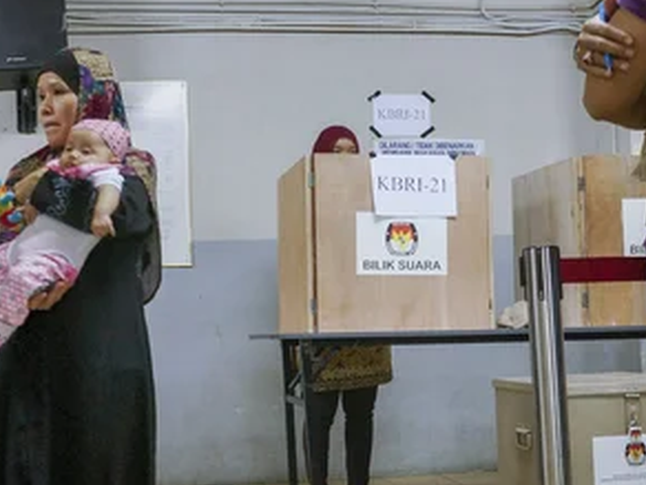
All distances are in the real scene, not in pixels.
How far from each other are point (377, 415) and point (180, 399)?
1.01 m

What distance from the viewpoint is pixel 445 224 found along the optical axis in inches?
123

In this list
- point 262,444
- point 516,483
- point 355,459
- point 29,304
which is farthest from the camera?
point 262,444

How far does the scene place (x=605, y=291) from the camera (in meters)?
3.33

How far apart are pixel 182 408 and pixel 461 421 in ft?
4.78

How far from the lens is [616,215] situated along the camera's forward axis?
3.32 meters

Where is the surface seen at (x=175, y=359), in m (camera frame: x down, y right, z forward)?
(0.59, -0.74, 4.59)

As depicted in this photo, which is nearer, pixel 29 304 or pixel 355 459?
pixel 29 304

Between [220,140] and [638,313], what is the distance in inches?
89.7

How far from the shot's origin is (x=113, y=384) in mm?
1866

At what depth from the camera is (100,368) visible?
1.86 meters

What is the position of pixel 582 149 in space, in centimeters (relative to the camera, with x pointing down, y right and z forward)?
(-49, 139, 513)

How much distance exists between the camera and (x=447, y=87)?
16.5 feet

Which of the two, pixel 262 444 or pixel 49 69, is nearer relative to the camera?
pixel 49 69

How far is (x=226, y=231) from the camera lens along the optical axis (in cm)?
471

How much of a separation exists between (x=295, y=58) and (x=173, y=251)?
1185mm

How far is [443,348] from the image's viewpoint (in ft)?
16.0

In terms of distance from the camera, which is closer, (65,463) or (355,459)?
(65,463)

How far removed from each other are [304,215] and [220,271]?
5.40ft

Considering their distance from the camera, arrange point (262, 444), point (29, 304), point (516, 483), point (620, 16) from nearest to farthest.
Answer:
point (620, 16) < point (29, 304) < point (516, 483) < point (262, 444)

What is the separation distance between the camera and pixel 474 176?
318 cm

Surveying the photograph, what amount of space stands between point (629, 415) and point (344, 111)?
9.37 feet

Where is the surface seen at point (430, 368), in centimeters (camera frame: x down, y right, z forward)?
(66, 56, 484)
